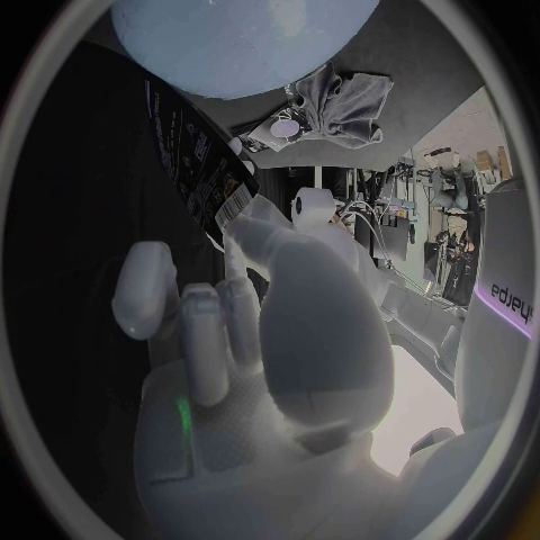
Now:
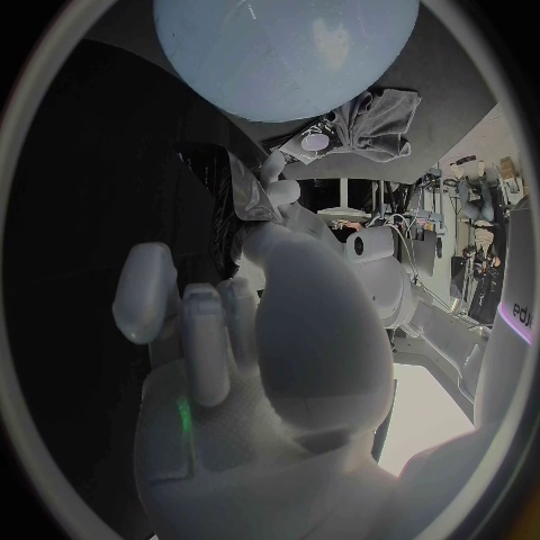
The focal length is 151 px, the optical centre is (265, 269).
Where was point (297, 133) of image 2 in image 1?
[266, 119]
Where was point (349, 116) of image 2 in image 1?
[318, 101]
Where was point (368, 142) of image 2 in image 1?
[339, 128]
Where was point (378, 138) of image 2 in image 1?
[349, 124]
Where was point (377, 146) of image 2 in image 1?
[348, 132]
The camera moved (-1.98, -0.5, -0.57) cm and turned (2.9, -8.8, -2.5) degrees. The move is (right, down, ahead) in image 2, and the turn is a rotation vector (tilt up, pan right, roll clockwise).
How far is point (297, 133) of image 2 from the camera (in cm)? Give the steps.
Match in image 1: (266, 119)
Lens distortion: too large to triangulate
Estimated depth ≈ 34.1 cm
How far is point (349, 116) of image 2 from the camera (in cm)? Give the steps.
Match in image 1: (318, 101)
Lens distortion: too large to triangulate
Estimated depth ≈ 24.1 cm
